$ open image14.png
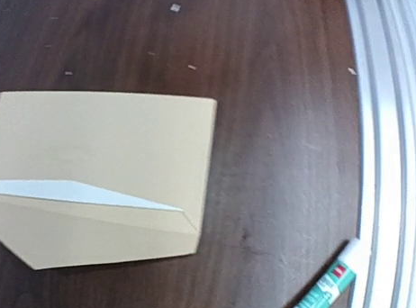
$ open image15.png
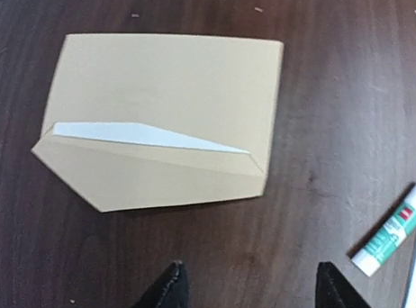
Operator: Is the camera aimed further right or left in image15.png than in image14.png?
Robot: Left.
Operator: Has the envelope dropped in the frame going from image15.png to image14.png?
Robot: Yes.
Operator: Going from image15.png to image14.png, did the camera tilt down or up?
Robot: Up.
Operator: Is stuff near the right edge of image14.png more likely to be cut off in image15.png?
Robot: Yes.
